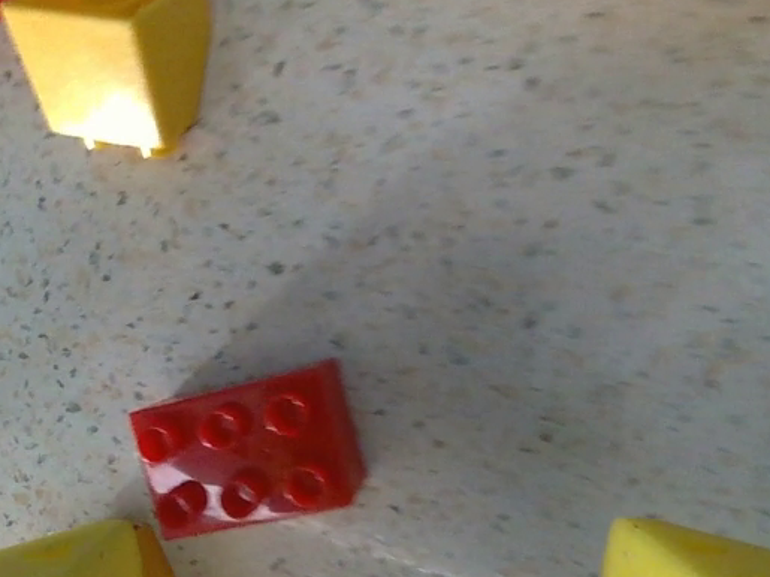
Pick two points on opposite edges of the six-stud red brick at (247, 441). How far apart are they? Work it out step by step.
True span ≈ 3.1 cm
Opposite edges: (233, 387), (268, 520)
Span in the image = √((268 − 233)² + (520 − 387)²) = 138 px
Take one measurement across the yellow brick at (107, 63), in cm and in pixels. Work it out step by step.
True span ≈ 4.0 cm
Opposite edges: (23, 63), (205, 63)
Span in the image = 205 − 23 = 182 px
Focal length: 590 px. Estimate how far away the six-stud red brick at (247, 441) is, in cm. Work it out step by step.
Depth = focal length × true span ÷ span in the image = 590 × 3.1 ÷ 138 = 13.3 cm
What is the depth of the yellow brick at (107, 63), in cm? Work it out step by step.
Depth = focal length × true span ÷ span in the image = 590 × 4.0 ÷ 182 = 13.0 cm
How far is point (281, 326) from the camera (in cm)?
14.8
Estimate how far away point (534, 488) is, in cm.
13.9
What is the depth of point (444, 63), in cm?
13.4
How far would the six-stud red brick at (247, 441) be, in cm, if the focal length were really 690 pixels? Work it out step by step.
Depth = focal length × true span ÷ span in the image = 690 × 3.1 ÷ 138 = 15.5 cm
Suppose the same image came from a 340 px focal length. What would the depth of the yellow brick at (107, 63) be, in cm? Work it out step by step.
Depth = focal length × true span ÷ span in the image = 340 × 4.0 ÷ 182 = 7.5 cm
